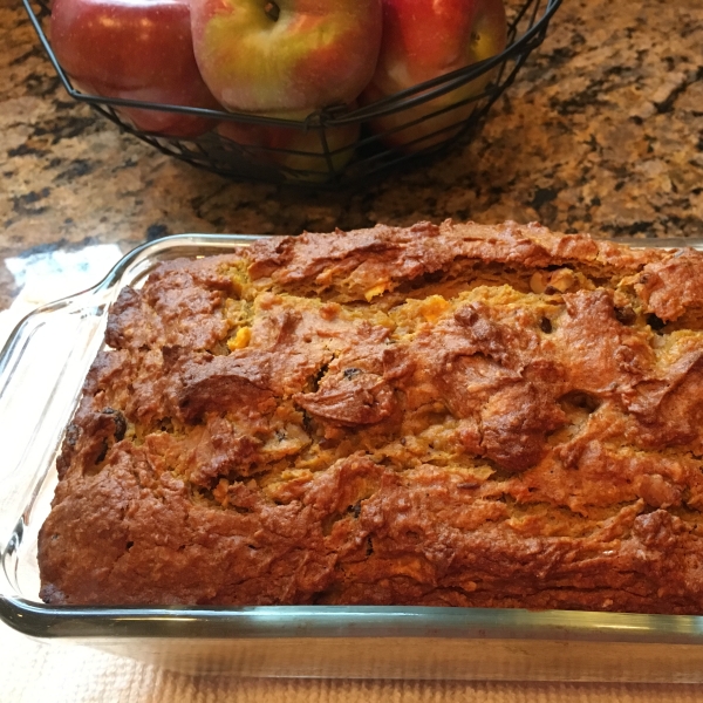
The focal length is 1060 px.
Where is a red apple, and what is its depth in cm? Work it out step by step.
Position in the image: (295, 148)
Endpoints: (218, 132), (353, 155)
Span in the image = √((353 − 218)² + (155 − 132)²) = 137 px
True span ≈ 6.0 cm
Depth = focal length × true span ÷ span in the image = 1060 × 6.0 ÷ 137 = 46.4 cm
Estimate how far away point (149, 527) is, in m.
0.350
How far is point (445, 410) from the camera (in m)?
0.362
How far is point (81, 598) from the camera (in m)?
0.350
